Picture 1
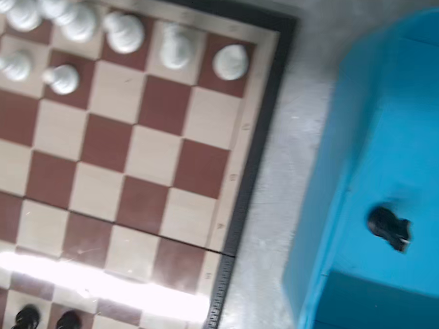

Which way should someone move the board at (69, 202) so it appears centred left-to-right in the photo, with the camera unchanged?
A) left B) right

B

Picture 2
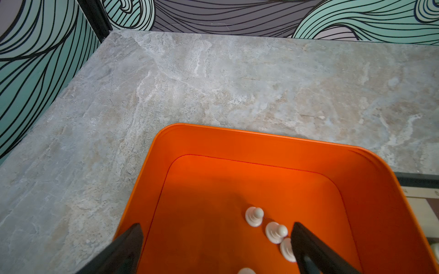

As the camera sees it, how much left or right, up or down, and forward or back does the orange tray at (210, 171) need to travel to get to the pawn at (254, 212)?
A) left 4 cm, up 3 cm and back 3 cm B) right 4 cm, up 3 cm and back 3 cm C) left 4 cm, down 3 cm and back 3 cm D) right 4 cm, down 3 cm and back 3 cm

D

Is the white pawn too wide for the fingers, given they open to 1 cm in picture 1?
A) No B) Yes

B

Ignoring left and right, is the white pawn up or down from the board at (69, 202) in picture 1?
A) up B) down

A

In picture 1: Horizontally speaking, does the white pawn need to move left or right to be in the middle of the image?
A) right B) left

A

